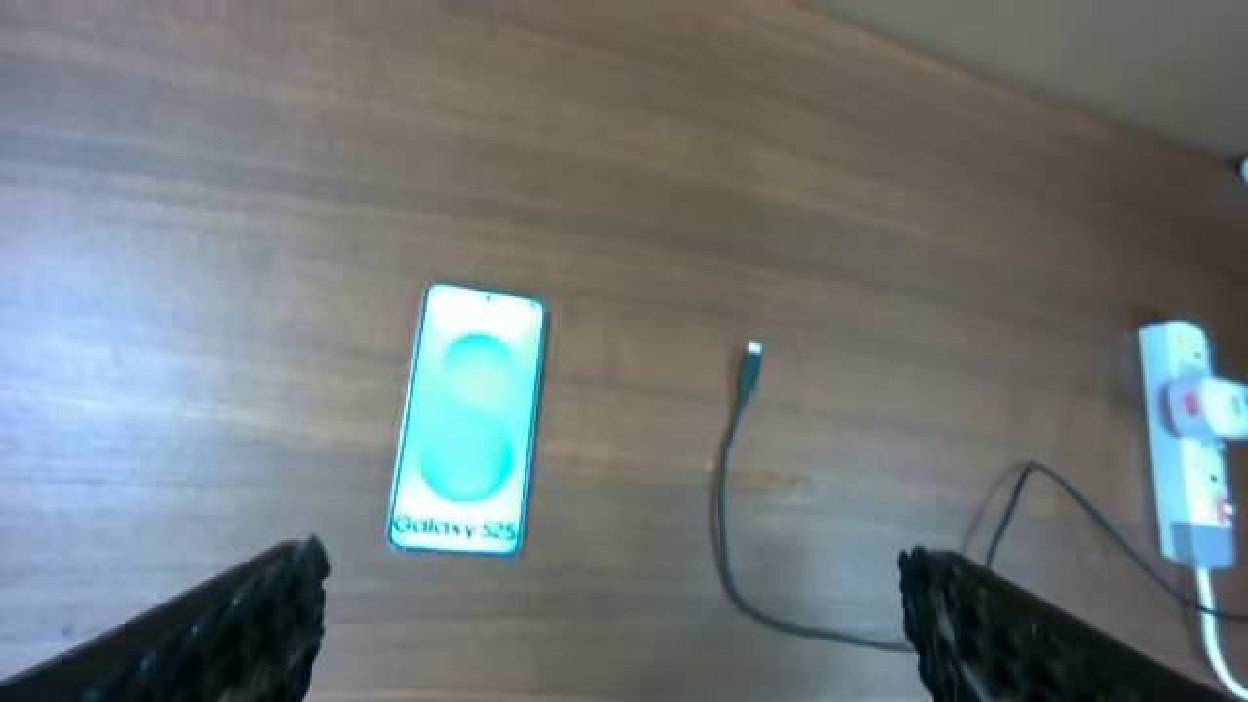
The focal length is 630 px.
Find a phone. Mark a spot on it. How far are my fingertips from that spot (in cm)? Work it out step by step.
Where the fingertips would meet: at (618, 576), depth ≈ 9.5 cm
Phone: at (474, 383), depth ≈ 35.4 cm
Ahead = object depth − fingertip depth = 35.4 − 9.5 = 25.9 cm
Right of the fingertips ≈ -8.3 cm
Down from the fingertips ≈ -1.7 cm
Distance = √(ahead² + right² + down²) = √(25.9² + (-8.3)² + (-1.7)²) = 27.3 cm
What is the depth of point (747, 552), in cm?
39.7
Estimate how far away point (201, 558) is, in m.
0.302
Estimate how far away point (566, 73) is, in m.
0.423
